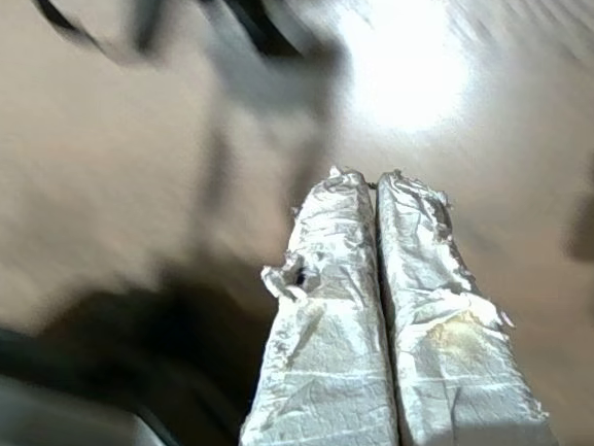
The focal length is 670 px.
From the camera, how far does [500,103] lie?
56.2cm

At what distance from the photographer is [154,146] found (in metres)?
0.671

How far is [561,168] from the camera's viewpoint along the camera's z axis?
1.826 feet

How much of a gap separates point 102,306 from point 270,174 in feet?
0.821

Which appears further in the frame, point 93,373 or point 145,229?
point 145,229

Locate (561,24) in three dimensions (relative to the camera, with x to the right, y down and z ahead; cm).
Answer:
(21.4, -16.0, 53.5)

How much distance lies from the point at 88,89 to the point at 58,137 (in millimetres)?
64

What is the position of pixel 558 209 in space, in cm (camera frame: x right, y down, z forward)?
(22.5, -1.1, 56.5)

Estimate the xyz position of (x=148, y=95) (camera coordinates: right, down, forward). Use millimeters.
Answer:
(-144, -124, 661)

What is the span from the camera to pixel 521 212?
0.575 metres

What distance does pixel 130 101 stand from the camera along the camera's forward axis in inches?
26.32

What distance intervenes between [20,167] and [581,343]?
1.946 feet

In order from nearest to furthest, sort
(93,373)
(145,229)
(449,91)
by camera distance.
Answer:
(93,373) → (449,91) → (145,229)

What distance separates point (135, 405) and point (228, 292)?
25.2 cm

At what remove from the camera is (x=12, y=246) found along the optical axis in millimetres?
754

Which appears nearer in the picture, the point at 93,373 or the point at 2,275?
the point at 93,373

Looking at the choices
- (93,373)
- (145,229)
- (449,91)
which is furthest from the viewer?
(145,229)

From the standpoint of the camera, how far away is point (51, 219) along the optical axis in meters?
0.729

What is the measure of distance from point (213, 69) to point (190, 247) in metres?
0.179

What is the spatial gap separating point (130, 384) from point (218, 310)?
228 millimetres

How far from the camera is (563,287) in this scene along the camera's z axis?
578 mm

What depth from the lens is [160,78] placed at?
65.4 cm

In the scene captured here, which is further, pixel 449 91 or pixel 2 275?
pixel 2 275
